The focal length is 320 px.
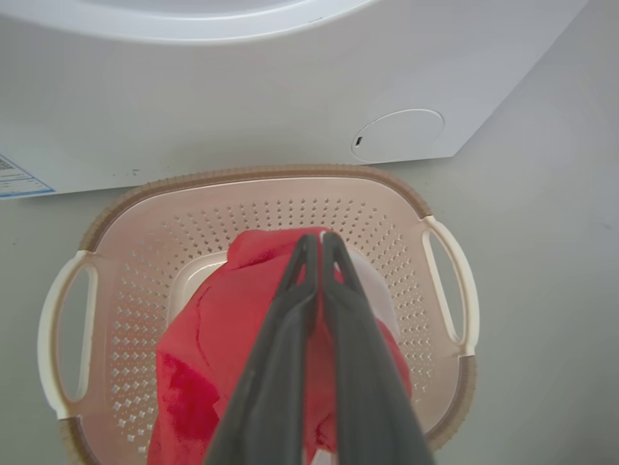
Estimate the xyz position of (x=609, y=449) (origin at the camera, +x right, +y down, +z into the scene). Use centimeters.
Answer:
(36.6, 26.6, 35.3)

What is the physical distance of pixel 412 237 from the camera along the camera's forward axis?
0.301 m

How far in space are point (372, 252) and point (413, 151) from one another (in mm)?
156

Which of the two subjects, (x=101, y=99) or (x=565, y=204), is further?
(x=565, y=204)

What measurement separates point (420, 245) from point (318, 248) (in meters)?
0.213

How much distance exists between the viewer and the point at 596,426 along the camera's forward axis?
361mm

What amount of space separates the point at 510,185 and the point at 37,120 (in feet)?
1.941

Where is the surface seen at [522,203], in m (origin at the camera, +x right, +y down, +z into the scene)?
(0.327, -0.044, 0.465)

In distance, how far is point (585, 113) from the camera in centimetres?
53.7

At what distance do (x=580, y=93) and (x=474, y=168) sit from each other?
0.314 metres

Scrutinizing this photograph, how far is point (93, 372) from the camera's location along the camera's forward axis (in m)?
0.246

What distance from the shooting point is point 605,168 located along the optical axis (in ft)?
1.623

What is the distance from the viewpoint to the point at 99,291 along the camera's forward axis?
0.882 ft

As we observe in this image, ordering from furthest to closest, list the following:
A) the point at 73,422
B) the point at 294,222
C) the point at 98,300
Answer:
the point at 294,222 → the point at 98,300 → the point at 73,422

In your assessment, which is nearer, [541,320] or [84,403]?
[84,403]

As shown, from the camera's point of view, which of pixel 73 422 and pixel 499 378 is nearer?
pixel 73 422

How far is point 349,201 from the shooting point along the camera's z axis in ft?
1.073

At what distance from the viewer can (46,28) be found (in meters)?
0.206

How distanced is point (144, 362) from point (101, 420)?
0.083 metres

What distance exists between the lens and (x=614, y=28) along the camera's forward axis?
2.080ft

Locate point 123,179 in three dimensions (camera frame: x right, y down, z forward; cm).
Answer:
(-22.7, -6.4, 39.5)

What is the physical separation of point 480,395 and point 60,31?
526 mm

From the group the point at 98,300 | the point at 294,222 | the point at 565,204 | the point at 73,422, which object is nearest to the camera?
the point at 73,422
